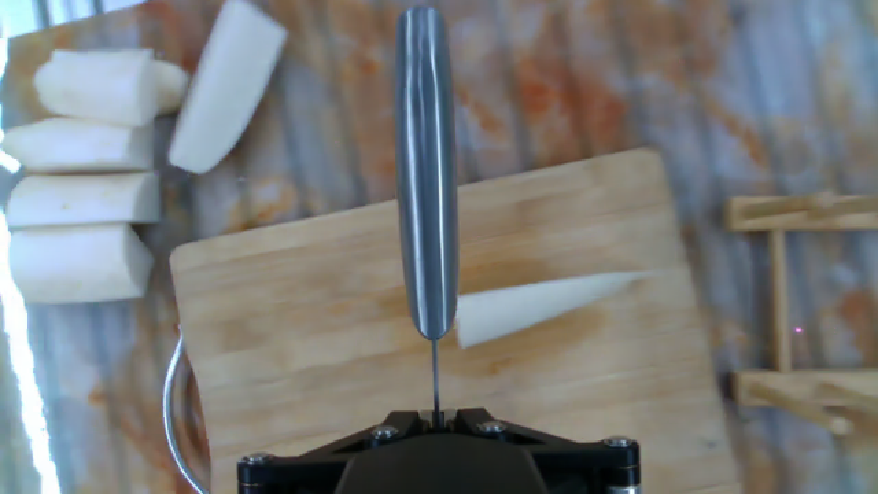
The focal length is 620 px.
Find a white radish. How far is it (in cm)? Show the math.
Location: (244, 43)
Opposite edges: (194, 77), (257, 103)
Apparent size = sqrt((257 - 194)^2 + (103 - 77)^2) = 68 px
Actual size: about 4.4 cm
Distance from the camera = focal length * actual size / apparent size = 620 * 4.4 / 68 = 40.1 cm
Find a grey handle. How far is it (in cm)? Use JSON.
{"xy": [425, 104], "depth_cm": 15.8}
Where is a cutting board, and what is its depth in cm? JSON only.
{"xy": [309, 350], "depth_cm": 41.2}
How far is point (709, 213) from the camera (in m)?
0.422
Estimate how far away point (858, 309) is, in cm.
41.5
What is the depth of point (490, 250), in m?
0.410
